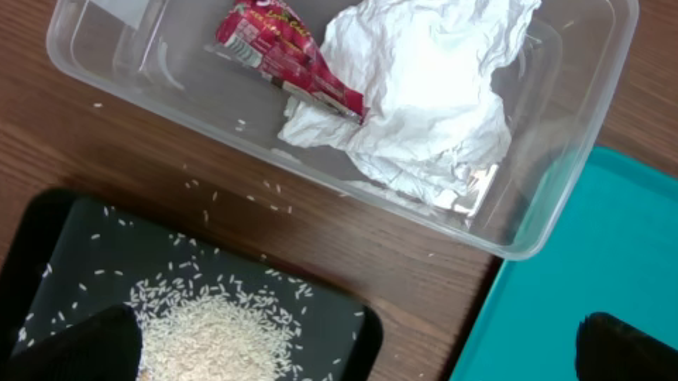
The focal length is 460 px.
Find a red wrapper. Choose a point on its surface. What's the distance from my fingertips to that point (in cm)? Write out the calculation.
Where the fingertips would meet: at (357, 329), depth: about 9.5 cm
Red wrapper: at (264, 34), depth: about 34.5 cm
Ahead = object depth - fingertip depth = 34.5 - 9.5 = 25.0 cm
Right of the fingertips: about -7.3 cm
Down from the fingertips: about -13.4 cm
Straight-line distance = sqrt(ahead^2 + right^2 + down^2) = sqrt(25.0^2 + (-7.3)^2 + (-13.4)^2) = 29.3 cm
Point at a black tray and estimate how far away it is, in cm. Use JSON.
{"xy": [66, 216], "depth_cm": 35.4}
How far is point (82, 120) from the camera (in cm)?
35.7
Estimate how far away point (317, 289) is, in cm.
37.1
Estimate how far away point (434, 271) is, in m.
0.381
